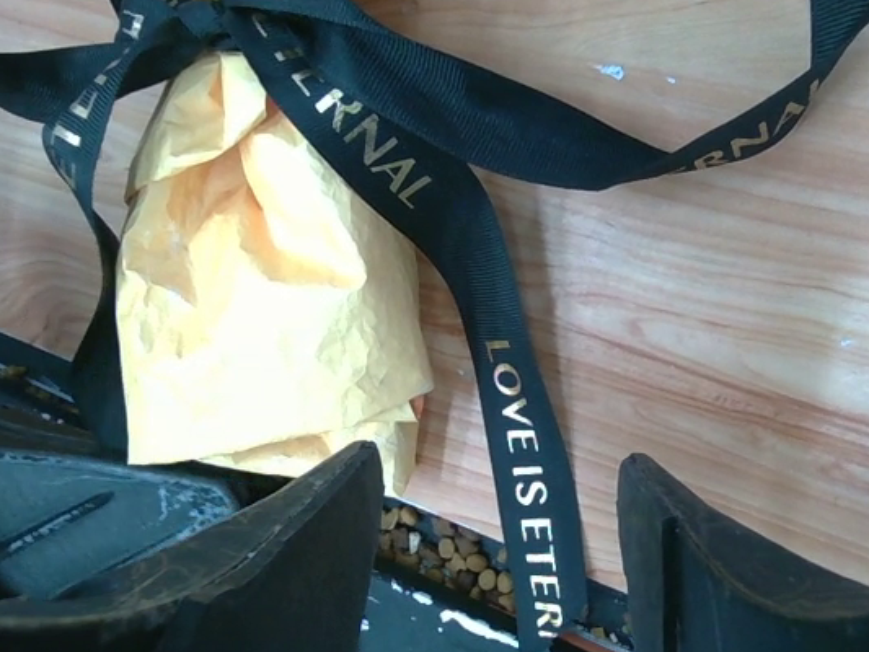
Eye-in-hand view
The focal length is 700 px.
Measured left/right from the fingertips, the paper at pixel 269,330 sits 0.06 meters to the left.
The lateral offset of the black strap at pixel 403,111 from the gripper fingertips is 0.02 meters to the left.
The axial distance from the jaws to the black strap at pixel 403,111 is 0.06 meters.
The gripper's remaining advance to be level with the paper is 0.04 meters.
